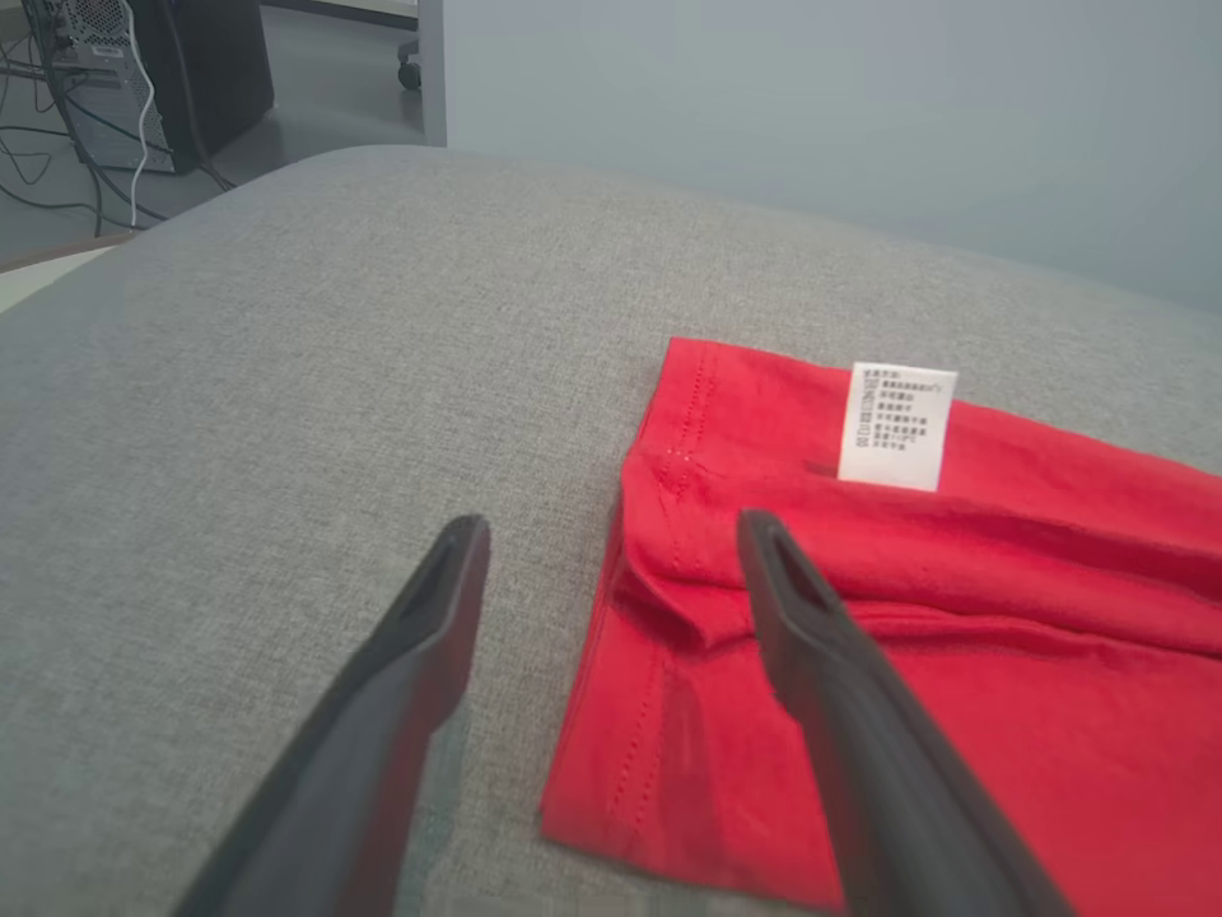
### Were the red cloth near (1152, 628) exchanged with an item placed at the very middle of the picture, in which direction, right or left, would the item be carried?
Right

### If the two vertical halves of the frame changed places, would the red cloth near (1152, 628) be found to the left of the centre line?
Yes

